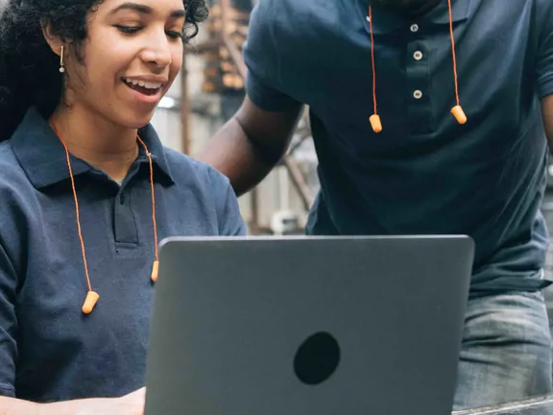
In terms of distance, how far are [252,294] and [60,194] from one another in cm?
59

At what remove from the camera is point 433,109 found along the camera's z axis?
73.2 inches

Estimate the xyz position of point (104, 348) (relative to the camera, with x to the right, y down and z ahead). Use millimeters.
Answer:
(-207, 169, 1300)

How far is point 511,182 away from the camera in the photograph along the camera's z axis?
192 cm

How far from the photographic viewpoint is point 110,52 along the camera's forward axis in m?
1.40

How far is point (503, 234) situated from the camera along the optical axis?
1.93m

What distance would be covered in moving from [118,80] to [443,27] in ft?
2.24

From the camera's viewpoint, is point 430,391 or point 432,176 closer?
point 430,391

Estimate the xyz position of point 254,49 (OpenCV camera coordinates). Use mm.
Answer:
(-40, -294, 2019)

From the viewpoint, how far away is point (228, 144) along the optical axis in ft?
6.84

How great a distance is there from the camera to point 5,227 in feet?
4.11

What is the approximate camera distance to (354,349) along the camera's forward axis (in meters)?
0.89

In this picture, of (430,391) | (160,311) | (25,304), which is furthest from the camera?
(25,304)

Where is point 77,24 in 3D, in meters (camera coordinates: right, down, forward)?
(-0.27, -0.24, 1.43)

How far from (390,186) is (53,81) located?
683mm

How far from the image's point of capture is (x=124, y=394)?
1.32 meters

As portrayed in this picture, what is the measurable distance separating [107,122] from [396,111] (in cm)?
62

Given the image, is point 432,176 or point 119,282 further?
point 432,176

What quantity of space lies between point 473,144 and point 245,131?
0.45 metres

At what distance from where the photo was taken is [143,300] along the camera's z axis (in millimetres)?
1349

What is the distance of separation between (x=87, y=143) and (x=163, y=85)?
0.13 m

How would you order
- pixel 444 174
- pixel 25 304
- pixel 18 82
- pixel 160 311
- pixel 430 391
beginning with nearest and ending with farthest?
pixel 160 311 < pixel 430 391 < pixel 25 304 < pixel 18 82 < pixel 444 174

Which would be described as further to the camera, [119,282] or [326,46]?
[326,46]
